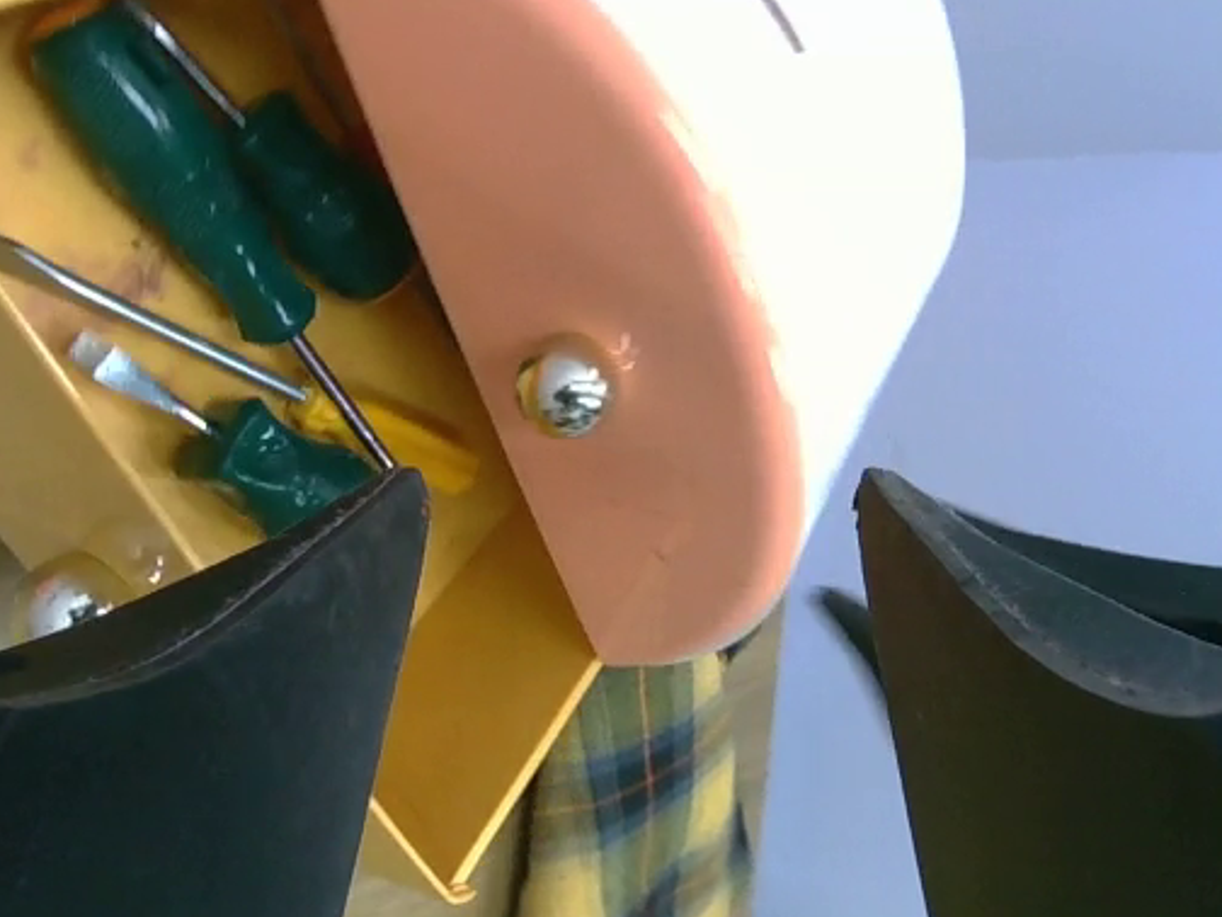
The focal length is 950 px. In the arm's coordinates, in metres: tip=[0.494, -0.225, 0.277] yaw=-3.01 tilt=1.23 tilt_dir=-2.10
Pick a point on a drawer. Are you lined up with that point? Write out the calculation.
Drawer: pixel (61, 464)
Going straight down, the gripper lands at: (114, 441)
Gap right in the image ≈ -0.032 m
Gap up in the image ≈ 0.001 m
Image right, in the arm's axes = (cos(yaw), sin(yaw)) = (cos(-3.01), sin(-3.01)) = (-0.991, -0.131)
Image up, in the arm's axes = (-sin(yaw), cos(yaw)) = (0.131, -0.991)
Move = gap right × image right + gap up × image up = -0.032 × (-0.991, -0.131) + 0.001 × (0.131, -0.991) = (0.032, 0.003) m
Target = tip + move = (0.494, -0.225) + (0.032, 0.003) = (0.526, -0.222) m
Distance to move = √(0.032² + 0.003²) = 0.032 m
Lined up (within 0.02 m)? 0.032 ≥ 0.02, so no
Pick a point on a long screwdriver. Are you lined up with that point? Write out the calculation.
Long screwdriver: pixel (132, 112)
Going straight down, the gripper lands at: (114, 441)
Gap right in the image ≈ -0.002 m
Gap up in the image ≈ 0.076 m
Image right, in the arm's axes = (cos(yaw), sin(yaw)) = (cos(-3.01), sin(-3.01)) = (-0.991, -0.131)
Image up, in the arm's axes = (-sin(yaw), cos(yaw)) = (0.131, -0.991)
Move = gap right × image right + gap up × image up = -0.002 × (-0.991, -0.131) + 0.076 × (0.131, -0.991) = (0.012, -0.075) m
Target = tip + move = (0.494, -0.225) + (0.012, -0.075) = (0.506, -0.300) m
Distance to move = √(0.012² + (-0.075)²) = 0.076 m
Lined up (within 0.02 m)? 0.076 ≥ 0.02, so no
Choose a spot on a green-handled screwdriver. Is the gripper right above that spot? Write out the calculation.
Green-handled screwdriver: pixel (282, 476)
Going straight down, the gripper lands at: (114, 441)
Gap right in the image ≈ 0.032 m
Gap up in the image ≈ -0.011 m
Image right, in the arm's axes = (cos(yaw), sin(yaw)) = (cos(-3.01), sin(-3.01)) = (-0.991, -0.131)
Image up, in the arm's axes = (-sin(yaw), cos(yaw)) = (0.131, -0.991)
Move = gap right × image right + gap up × image up = 0.032 × (-0.991, -0.131) + (-0.011) × (0.131, -0.991) = (-0.033, 0.007) m
Target = tip + move = (0.494, -0.225) + (-0.033, 0.007) = (0.461, -0.218) m
Distance to move = √((-0.033)² + 0.007²) = 0.034 m
Lined up (within 0.02 m)? 0.034 ≥ 0.02, so no
